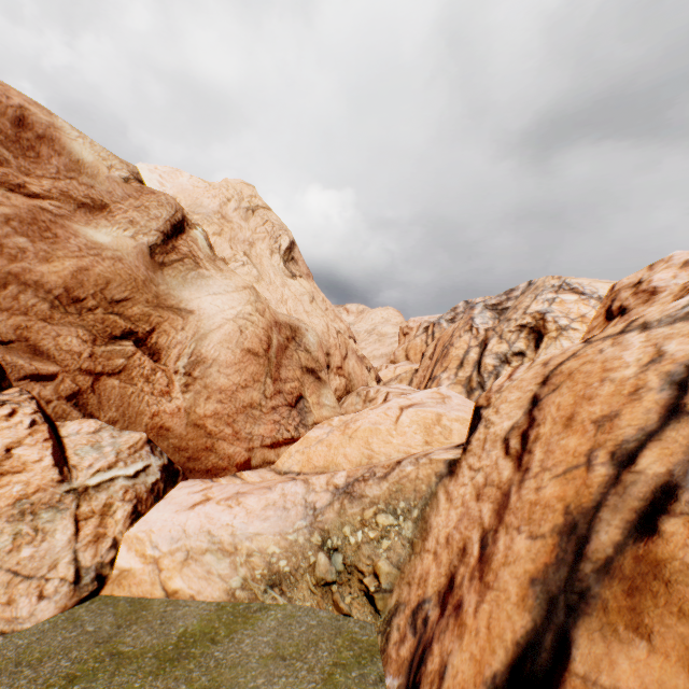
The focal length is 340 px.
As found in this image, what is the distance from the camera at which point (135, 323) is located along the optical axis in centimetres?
1083

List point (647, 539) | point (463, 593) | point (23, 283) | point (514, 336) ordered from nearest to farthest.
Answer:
point (647, 539) → point (463, 593) → point (23, 283) → point (514, 336)

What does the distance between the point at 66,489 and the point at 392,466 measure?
25.3ft

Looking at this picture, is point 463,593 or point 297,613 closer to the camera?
point 463,593

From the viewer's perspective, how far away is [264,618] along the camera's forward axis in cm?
724

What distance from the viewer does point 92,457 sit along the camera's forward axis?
915 centimetres

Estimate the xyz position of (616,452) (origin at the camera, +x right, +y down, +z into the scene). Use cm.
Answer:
(305, 122, 387)

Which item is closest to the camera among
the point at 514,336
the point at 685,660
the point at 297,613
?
the point at 685,660

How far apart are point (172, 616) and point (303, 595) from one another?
2.71m

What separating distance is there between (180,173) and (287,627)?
2546cm

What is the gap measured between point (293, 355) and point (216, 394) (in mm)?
4320

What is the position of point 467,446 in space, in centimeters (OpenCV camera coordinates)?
(268, 221, 749)

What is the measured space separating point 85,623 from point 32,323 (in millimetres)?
7612

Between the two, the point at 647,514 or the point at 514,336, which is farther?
the point at 514,336

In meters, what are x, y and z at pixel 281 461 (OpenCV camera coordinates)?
(-2.42, 4.48, 13.22)

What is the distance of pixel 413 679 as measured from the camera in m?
4.88

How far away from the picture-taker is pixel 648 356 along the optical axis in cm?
466

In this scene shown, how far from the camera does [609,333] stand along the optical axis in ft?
19.7

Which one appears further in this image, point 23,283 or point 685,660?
point 23,283

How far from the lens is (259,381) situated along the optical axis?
1261 cm

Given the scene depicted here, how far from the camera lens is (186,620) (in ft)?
23.2

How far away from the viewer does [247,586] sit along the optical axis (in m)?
7.91

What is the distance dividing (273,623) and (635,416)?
24.7 feet
